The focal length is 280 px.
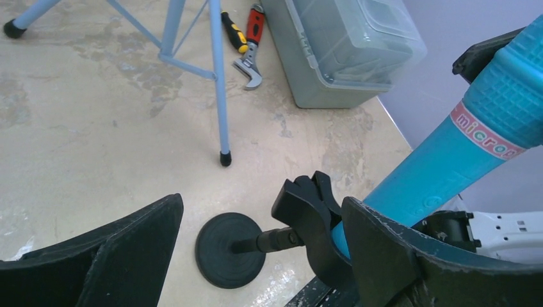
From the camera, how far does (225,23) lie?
578mm

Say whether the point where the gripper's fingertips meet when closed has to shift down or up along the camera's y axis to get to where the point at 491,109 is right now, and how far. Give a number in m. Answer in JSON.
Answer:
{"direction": "up", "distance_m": 0.045}

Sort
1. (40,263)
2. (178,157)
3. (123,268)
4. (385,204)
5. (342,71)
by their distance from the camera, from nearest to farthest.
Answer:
(40,263)
(123,268)
(385,204)
(178,157)
(342,71)

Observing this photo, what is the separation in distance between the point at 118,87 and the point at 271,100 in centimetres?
27.9

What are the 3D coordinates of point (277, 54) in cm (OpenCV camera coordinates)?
(0.6, -23.3, 63.8)

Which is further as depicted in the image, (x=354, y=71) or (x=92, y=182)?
(x=354, y=71)

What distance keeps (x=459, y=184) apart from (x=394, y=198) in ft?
0.12

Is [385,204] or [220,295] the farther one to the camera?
[220,295]

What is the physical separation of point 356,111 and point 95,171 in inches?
22.49

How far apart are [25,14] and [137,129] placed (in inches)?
7.79

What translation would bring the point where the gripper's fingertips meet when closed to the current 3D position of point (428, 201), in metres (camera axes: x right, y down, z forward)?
(0.099, 0.004, 0.017)

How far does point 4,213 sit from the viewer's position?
1.033 ft

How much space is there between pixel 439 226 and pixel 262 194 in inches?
12.61

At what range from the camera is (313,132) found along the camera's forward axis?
59.8cm

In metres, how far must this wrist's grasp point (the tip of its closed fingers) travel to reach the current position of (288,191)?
0.06

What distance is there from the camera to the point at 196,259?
1.277 feet

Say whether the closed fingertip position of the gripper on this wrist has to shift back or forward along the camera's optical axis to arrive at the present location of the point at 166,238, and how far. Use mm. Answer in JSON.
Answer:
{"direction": "back", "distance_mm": 22}

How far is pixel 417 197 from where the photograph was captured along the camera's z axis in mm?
166

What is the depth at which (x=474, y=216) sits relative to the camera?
46.2 centimetres

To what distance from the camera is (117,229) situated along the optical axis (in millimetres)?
92

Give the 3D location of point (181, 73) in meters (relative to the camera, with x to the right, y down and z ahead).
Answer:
(-0.169, -0.147, 0.498)

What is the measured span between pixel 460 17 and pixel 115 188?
75.9 centimetres

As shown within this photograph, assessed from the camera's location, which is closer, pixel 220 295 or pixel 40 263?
pixel 40 263

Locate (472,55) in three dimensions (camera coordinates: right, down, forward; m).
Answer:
(0.094, -0.047, 0.129)

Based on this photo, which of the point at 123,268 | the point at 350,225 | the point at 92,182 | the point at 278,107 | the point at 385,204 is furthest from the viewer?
the point at 278,107

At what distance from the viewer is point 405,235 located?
0.09m

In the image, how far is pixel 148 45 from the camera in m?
0.49
